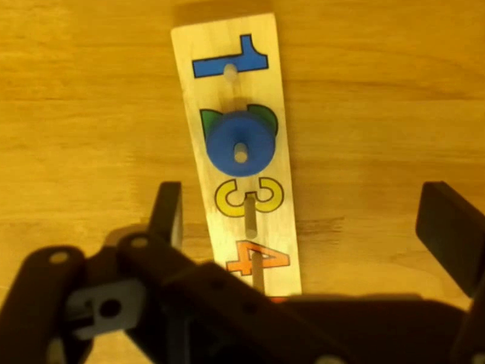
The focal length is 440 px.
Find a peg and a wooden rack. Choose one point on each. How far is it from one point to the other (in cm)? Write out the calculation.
Peg: pixel (241, 154), depth ≈ 23.8 cm
Wooden rack: pixel (262, 86), depth ≈ 24.0 cm
Offset across the image ≈ 3.8 cm
Depth offset = 24.0 − 23.8 = 0.2 cm
Total distance = √(offset across the image² + depth offset²) = √(3.8² + 0.2²) = 3.8 cm
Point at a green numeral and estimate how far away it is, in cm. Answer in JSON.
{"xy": [209, 120], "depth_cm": 24.9}
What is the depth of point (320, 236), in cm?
28.9
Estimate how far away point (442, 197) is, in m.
0.146
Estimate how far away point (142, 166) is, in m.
0.269
